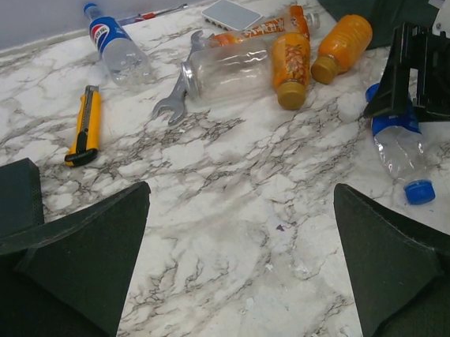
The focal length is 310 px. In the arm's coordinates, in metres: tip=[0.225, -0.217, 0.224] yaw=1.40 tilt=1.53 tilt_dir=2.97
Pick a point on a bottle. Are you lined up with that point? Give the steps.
Bottle: at (127, 62)
Spot straight below the gripper: (247, 296)
Error right in the picture ≈ -0.185 m
Error up in the picture ≈ 0.316 m
Picture right, in the arm's axes = (cos(yaw), sin(yaw)) = (cos(1.40), sin(1.40)) = (0.170, 0.985)
Picture up, in the arm's axes = (-sin(yaw), cos(yaw)) = (-0.985, 0.170)
Move = error right × picture right + error up × picture up = -0.185 × (0.170, 0.985) + 0.316 × (-0.985, 0.170) = (-0.343, -0.129) m
Target = tip + move = (0.225, -0.217) + (-0.343, -0.129) = (-0.118, -0.346) m
Distance to move = √((-0.343)² + (-0.129)²) = 0.366 m
Lined up (within 0.02 m)? 0.366 ≥ 0.02, so no
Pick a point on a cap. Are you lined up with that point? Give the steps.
Cap: at (420, 191)
Spot straight below the gripper: (247, 296)
Error right in the picture ≈ 0.200 m
Error up in the picture ≈ 0.106 m
Picture right, in the arm's axes = (cos(yaw), sin(yaw)) = (cos(1.40), sin(1.40)) = (0.170, 0.985)
Picture up, in the arm's axes = (-sin(yaw), cos(yaw)) = (-0.985, 0.170)
Move = error right × picture right + error up × picture up = 0.200 × (0.170, 0.985) + 0.106 × (-0.985, 0.170) = (-0.070, 0.215) m
Target = tip + move = (0.225, -0.217) + (-0.070, 0.215) = (0.155, -0.002) m
Distance to move = √((-0.070)² + 0.215²) = 0.226 m
Lined up (within 0.02 m)? 0.226 ≥ 0.02, so no
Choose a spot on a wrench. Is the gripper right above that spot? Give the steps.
Wrench: at (172, 103)
Spot straight below the gripper: (247, 296)
Error right in the picture ≈ -0.115 m
Error up in the picture ≈ 0.263 m
Picture right, in the arm's axes = (cos(yaw), sin(yaw)) = (cos(1.40), sin(1.40)) = (0.170, 0.985)
Picture up, in the arm's axes = (-sin(yaw), cos(yaw)) = (-0.985, 0.170)
Move = error right × picture right + error up × picture up = -0.115 × (0.170, 0.985) + 0.263 × (-0.985, 0.170) = (-0.279, -0.069) m
Target = tip + move = (0.225, -0.217) + (-0.279, -0.069) = (-0.054, -0.286) m
Distance to move = √((-0.279)² + (-0.069)²) = 0.287 m
Lined up (within 0.02 m)? 0.287 ≥ 0.02, so no
